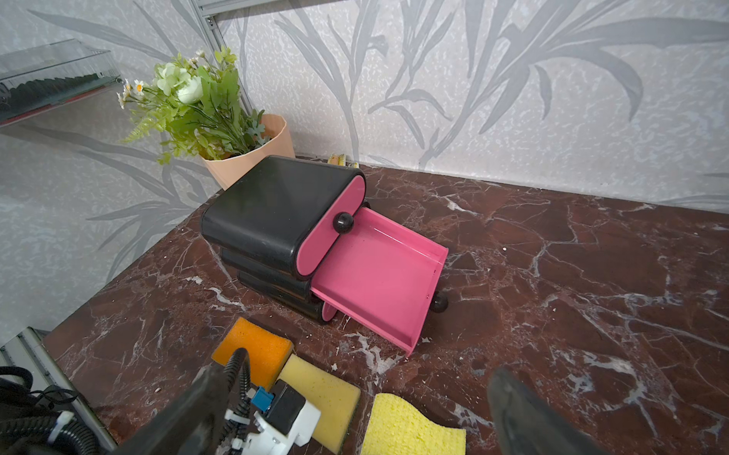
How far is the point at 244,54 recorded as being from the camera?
74.1 centimetres

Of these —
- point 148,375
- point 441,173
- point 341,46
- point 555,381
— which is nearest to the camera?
point 555,381

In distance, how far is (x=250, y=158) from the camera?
506mm

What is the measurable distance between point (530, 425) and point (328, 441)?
1.034 feet

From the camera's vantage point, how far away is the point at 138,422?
1.218 ft

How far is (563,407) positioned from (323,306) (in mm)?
324

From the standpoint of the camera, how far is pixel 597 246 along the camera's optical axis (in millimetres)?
460

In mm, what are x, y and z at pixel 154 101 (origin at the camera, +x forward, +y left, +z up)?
(443, 370, 207)

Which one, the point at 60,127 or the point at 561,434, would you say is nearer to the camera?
the point at 561,434

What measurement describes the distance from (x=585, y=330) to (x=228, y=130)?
2.279ft

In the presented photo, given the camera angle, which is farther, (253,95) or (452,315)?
(253,95)

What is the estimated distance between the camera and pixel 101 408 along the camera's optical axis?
15.40 inches

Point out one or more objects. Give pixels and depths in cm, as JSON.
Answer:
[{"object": "pink plastic drawer", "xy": [377, 272], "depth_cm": 41.9}]

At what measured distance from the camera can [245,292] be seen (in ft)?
1.66

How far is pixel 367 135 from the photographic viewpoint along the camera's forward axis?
73.5 centimetres

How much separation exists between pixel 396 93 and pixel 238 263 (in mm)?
499

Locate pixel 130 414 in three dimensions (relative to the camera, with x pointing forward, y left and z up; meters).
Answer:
(0.379, 0.358, -0.267)

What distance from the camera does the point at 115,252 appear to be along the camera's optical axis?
0.64 meters
